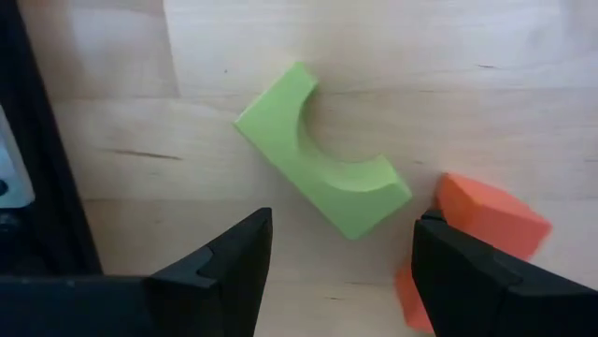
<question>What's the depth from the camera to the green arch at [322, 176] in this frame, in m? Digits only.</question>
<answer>0.102</answer>
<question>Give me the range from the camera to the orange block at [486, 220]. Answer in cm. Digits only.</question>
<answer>10.4</answer>
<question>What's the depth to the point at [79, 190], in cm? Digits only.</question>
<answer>14.3</answer>
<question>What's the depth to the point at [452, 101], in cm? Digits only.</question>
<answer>11.9</answer>
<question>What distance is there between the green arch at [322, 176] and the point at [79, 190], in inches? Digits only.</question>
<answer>4.7</answer>
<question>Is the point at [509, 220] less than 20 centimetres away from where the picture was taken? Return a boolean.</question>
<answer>True</answer>
